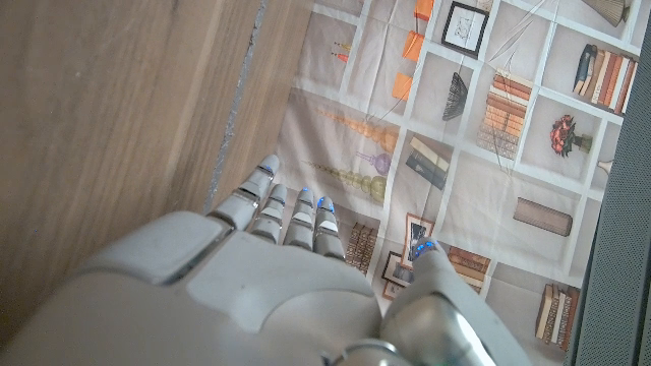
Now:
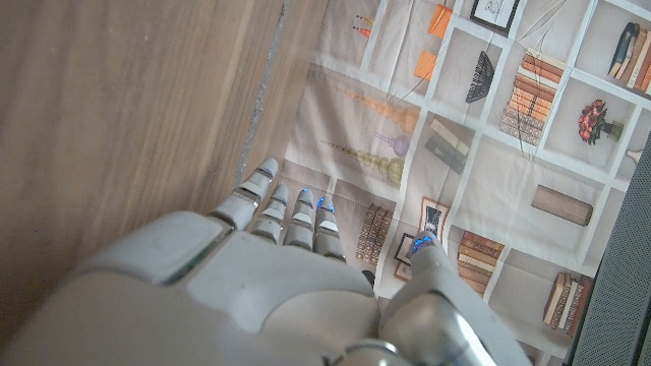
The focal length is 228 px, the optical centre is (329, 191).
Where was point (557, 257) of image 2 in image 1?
[543, 269]
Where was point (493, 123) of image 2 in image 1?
[470, 139]
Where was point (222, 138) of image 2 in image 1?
[184, 166]
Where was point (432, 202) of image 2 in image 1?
[417, 219]
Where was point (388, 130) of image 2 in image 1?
[368, 149]
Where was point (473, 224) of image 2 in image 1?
[458, 239]
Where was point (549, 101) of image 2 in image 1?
[521, 117]
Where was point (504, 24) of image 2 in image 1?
[473, 48]
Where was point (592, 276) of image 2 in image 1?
[578, 286]
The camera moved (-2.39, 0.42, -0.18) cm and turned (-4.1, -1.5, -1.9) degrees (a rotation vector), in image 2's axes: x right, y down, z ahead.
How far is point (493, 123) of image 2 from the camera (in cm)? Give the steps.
Match in image 1: (470, 139)
Lens distortion: small
With the camera's turn undone = (470, 139) rotated by (4.1, 1.5, 1.9) degrees = (483, 125)
Shift in x = 483 - 493 = -10 px
Pixels from centre = 483 - 329 = 154 px
Depth = (focal length · move right - pixels from centre · move ahead) / shift = (228 · (-2.39) - 154 · (-0.18)) / (-10) = (-544.92 - (-27.72)) / (-10) = -517.2 / (-10) = 51.7 cm
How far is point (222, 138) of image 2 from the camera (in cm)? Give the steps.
Match in image 1: (184, 166)
Lens distortion: small
With the camera's turn undone = (184, 166) rotated by (4.1, 1.5, 1.9) degrees = (192, 145)
Shift in x = 192 - 222 = -30 px
Pixels from centre = 192 - 329 = -137 px
Depth = (focal length · move right - pixels from centre · move ahead) / shift = (228 · (-2.39) - (-137) · (-0.18)) / (-30) = (-544.92 - 24.66) / (-30) = -569.58 / (-30) = 19.0 cm
